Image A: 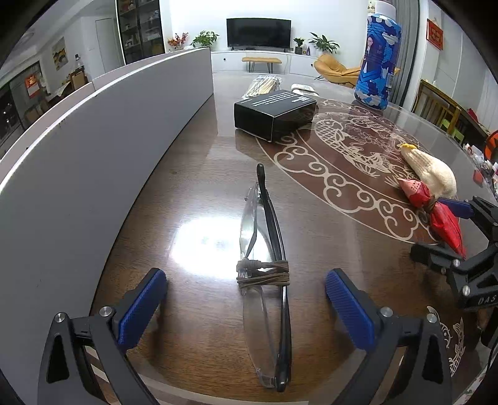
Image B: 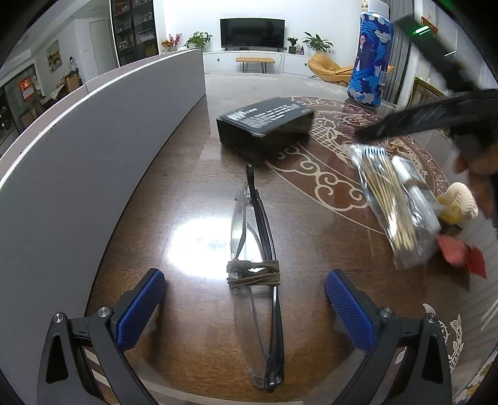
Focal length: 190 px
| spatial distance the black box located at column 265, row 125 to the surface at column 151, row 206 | 4.7 inches. |
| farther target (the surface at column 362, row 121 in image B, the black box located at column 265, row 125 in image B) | The surface at column 362, row 121 in image B. |
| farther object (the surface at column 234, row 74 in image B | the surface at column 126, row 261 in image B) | The surface at column 234, row 74 in image B. |
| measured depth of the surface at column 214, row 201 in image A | 5.9 inches. |
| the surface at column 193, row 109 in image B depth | 10.1 inches. |
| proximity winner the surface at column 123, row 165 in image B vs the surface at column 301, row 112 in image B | The surface at column 123, row 165 in image B. |
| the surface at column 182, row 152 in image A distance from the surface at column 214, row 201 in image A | 3.3 inches. |
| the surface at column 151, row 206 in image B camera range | 5.7 inches. |
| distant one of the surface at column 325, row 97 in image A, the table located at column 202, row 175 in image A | The surface at column 325, row 97 in image A. |
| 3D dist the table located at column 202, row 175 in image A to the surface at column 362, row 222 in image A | 5.7 inches. |
